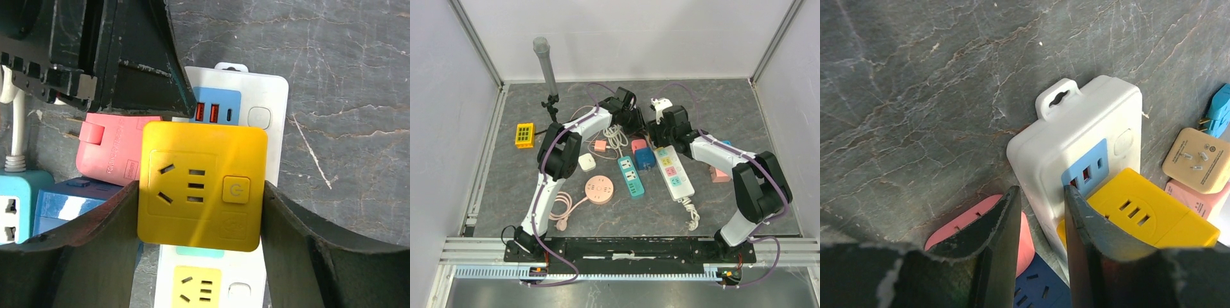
> Which of these is closer to the viewer: the spot at pixel (1142, 286) or the yellow cube seen at (1146, 215)?
spot at pixel (1142, 286)
> Tell me: the spot at pixel (1133, 97) or the spot at pixel (1158, 87), which is nearer the camera?
spot at pixel (1133, 97)
> Distance of the spot at pixel (1195, 23) from the lens in millimetres? Just the number.
209
> Can you tell me which is farther away, the spot at pixel (1186, 138) or the spot at pixel (1055, 93)?
spot at pixel (1186, 138)
> What depth does the camera see the spot at pixel (1074, 89) at in millimetres? Just the number.
149
